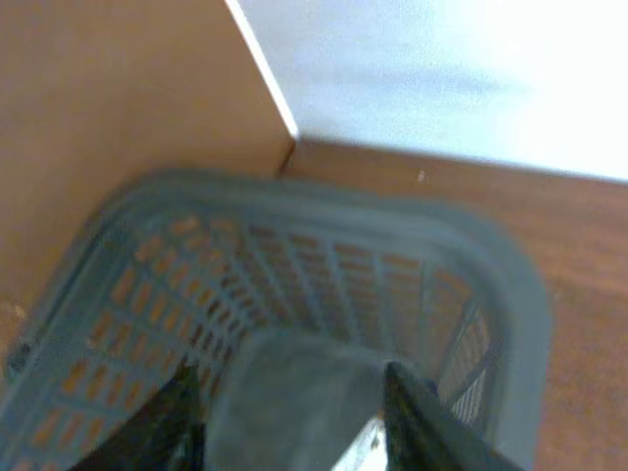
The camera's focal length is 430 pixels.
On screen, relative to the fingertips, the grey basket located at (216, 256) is higher.
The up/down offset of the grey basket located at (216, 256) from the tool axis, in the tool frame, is 0.116m down.
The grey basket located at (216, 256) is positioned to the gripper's left.
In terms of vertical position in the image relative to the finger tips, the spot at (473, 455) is further down.
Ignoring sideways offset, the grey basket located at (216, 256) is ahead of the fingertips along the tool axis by 0.272m.
